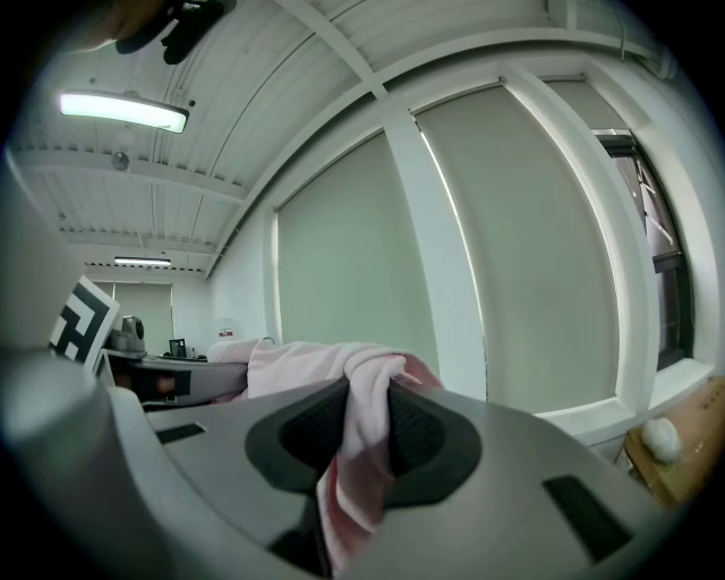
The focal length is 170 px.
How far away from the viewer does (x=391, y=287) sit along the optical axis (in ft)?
3.43

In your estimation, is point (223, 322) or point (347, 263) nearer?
point (347, 263)

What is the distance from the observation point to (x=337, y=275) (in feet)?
4.24

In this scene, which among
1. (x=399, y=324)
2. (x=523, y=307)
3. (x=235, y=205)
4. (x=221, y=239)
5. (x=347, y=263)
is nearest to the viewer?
(x=523, y=307)

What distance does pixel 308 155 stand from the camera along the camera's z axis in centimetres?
131.3

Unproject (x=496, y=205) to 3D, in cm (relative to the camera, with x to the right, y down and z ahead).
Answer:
(68.5, -47.5, 70.9)

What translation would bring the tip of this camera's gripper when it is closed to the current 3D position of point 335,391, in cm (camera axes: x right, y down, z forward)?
(-1.0, 0.0, -1.9)

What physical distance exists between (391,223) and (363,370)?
1.09m

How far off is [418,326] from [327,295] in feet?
2.45

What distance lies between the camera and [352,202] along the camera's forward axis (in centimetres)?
122.5

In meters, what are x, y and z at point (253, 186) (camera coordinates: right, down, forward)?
(-1.439, -1.393, 1.723)

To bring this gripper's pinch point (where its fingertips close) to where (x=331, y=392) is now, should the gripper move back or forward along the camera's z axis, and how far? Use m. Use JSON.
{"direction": "back", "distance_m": 0.022}

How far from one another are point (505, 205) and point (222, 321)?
3236mm

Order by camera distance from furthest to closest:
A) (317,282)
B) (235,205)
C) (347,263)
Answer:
(235,205)
(317,282)
(347,263)

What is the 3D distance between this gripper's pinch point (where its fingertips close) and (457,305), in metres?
0.73

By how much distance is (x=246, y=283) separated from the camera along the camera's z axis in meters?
1.99

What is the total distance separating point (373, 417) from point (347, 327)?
1161mm

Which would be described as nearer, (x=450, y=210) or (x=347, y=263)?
(x=450, y=210)

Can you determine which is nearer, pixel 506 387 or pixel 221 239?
pixel 506 387

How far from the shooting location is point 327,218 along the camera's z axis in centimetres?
137.2

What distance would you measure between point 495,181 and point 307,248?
4.916 feet

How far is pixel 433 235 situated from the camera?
774mm

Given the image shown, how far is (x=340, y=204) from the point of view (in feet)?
4.26

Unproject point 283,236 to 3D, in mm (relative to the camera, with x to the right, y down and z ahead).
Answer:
(-935, -675, 1770)

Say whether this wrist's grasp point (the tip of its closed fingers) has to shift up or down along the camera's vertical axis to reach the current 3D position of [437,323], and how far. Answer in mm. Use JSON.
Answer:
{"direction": "down", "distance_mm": 75}

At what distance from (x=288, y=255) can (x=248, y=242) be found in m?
0.90

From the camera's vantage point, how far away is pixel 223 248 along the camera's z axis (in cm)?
282.7
